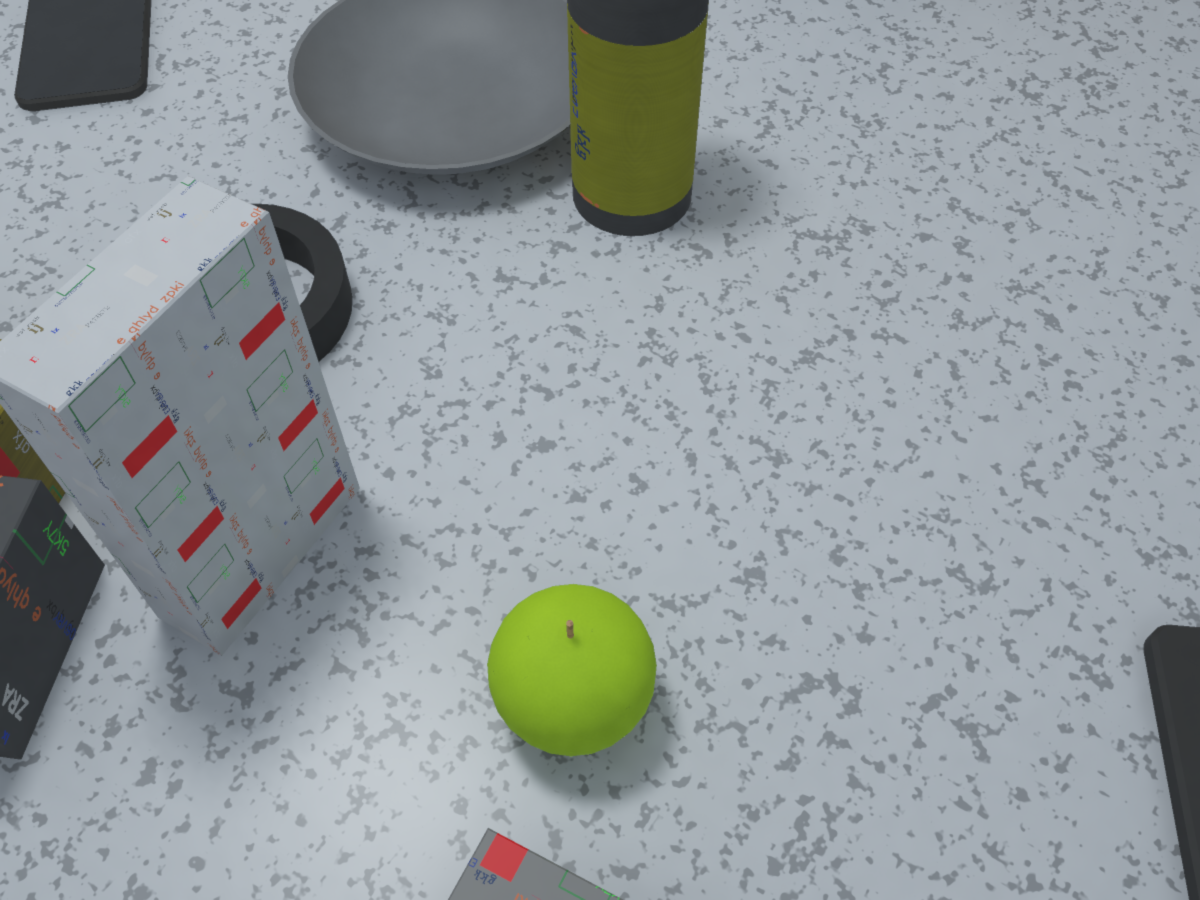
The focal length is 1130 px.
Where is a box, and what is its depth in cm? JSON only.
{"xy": [186, 410], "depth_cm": 37.9}
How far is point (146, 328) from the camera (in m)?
0.345
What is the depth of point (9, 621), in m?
0.425
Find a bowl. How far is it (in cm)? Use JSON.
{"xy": [435, 81], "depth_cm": 67.1}
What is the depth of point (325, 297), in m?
0.548
